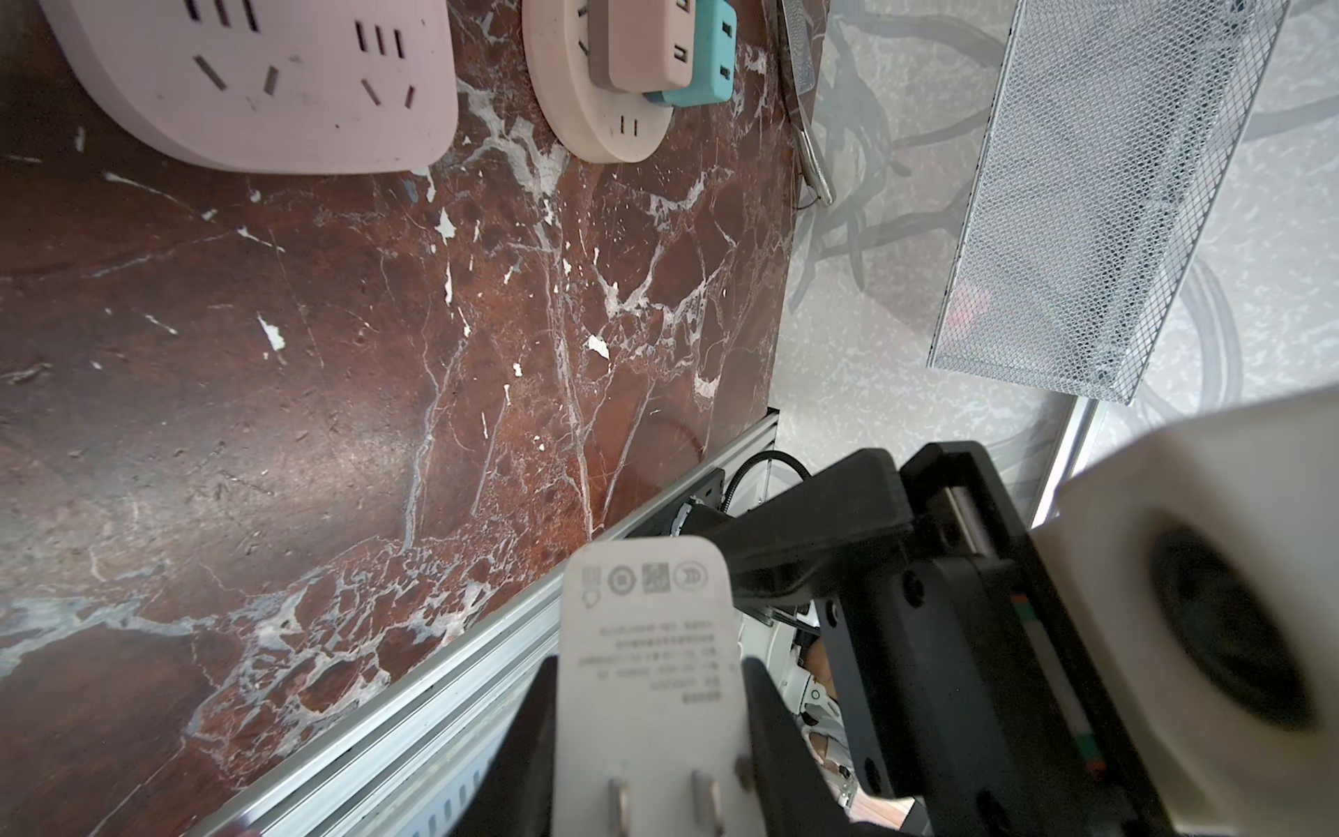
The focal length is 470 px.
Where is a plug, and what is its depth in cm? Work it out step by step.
Position in the image: (639, 30)
Edge pixels: (590, 46), (693, 46)
Apparent span = 693 − 590 = 103 px
Actual span ≈ 5.0 cm
Depth = focal length × actual span / apparent span = 470 × 5.0 / 103 = 22.8 cm
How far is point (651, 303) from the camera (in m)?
0.38
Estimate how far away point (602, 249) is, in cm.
31.6
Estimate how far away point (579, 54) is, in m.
0.23
